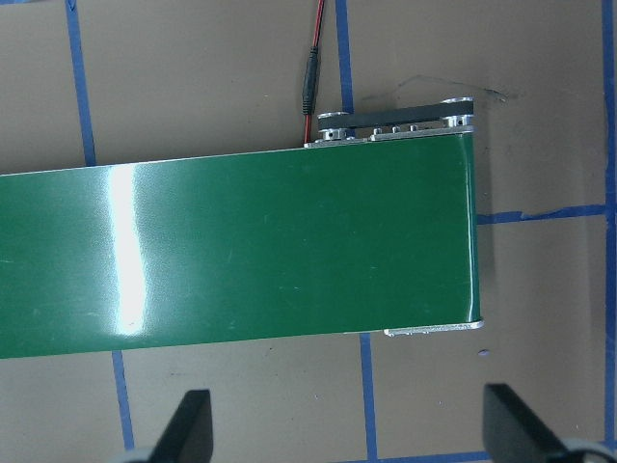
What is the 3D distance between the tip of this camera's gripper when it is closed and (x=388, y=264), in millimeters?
211

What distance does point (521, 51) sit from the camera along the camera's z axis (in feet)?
1.315

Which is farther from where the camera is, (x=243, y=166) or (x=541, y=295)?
(x=541, y=295)

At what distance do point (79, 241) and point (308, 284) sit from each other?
191 millimetres

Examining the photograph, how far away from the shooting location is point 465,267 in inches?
14.19

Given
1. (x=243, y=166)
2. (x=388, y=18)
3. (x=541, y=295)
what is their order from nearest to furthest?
(x=243, y=166) → (x=388, y=18) → (x=541, y=295)

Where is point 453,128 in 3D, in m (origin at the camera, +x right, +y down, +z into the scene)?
(0.108, -0.078, 0.346)

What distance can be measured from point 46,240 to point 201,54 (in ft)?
0.684

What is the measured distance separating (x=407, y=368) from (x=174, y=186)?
278mm

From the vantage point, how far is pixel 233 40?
40.3cm

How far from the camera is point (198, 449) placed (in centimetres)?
12.8

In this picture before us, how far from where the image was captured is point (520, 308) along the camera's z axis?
1.411 feet

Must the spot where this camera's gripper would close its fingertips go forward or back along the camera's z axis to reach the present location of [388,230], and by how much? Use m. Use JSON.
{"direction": "forward", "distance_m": 0.200}

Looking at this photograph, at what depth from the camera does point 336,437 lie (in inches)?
17.64

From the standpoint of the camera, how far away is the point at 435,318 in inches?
14.31

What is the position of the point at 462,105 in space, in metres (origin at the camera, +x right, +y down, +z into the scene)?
(0.114, -0.094, 0.342)

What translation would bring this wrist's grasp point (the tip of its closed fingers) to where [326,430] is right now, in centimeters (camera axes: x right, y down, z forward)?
(0.1, 14.3, 28.8)

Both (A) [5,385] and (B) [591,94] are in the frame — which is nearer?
(B) [591,94]

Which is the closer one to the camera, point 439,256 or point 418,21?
point 439,256

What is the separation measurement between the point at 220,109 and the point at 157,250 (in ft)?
0.463

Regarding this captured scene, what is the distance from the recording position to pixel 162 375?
17.39 inches

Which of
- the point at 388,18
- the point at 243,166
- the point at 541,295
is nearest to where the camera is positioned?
the point at 243,166

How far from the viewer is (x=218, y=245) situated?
365 millimetres

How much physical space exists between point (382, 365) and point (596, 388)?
21.4 cm

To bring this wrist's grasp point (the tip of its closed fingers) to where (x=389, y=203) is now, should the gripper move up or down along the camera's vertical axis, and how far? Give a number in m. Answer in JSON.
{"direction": "up", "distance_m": 0.080}

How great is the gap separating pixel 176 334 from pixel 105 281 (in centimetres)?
7.4

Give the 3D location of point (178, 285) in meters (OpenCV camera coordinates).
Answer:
(-0.112, 0.048, 0.369)
